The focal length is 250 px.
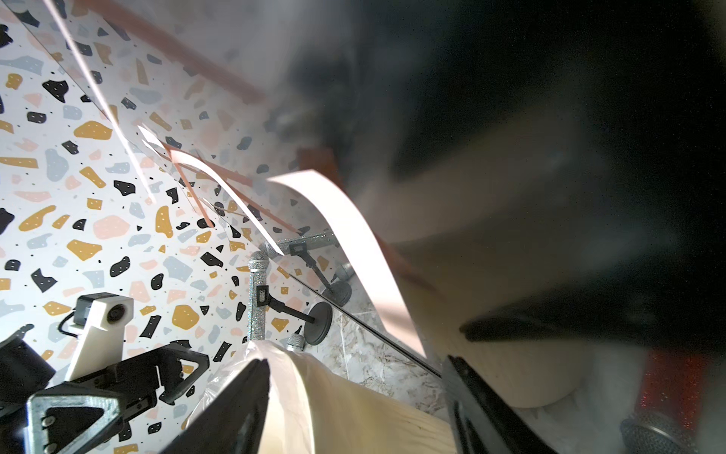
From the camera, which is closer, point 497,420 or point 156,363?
point 497,420

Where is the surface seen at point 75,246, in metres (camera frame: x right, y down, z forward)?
(-0.632, 0.045, 0.567)

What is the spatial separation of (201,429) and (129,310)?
0.367m

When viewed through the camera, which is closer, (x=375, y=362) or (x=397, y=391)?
(x=397, y=391)

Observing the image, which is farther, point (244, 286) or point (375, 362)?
point (244, 286)

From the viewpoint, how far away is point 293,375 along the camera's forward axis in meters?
0.204

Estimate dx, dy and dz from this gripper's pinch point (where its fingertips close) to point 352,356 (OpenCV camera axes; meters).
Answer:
(-0.012, 0.231, 0.488)

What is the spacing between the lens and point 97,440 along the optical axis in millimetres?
237

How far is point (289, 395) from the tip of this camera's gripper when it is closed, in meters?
0.121

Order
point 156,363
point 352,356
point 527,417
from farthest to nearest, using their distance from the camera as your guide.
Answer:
point 352,356 → point 156,363 → point 527,417

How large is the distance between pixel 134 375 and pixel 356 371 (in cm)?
38.6

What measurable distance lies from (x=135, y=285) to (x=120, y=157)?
0.294m

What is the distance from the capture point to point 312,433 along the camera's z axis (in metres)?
0.165

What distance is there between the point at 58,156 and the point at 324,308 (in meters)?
0.693

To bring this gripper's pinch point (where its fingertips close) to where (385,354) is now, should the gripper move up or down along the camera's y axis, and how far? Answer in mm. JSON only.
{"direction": "down", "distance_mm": 196}

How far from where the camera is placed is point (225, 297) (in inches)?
28.93

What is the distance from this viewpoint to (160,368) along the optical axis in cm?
34.4

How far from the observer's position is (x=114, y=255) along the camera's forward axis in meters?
0.603

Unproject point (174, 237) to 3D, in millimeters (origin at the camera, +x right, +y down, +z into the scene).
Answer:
(-484, 30, 671)

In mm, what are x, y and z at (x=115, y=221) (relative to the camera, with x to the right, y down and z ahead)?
(-580, -8, 606)

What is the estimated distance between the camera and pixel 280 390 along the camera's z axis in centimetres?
18.7

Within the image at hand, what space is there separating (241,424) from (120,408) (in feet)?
0.908

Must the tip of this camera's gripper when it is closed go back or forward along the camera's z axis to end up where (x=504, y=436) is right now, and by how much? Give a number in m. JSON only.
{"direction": "back", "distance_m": 0.035}

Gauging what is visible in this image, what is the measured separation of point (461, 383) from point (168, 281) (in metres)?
0.790

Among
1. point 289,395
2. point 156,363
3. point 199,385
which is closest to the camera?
point 289,395

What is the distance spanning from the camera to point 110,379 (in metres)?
0.290

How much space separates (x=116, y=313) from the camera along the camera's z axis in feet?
0.993
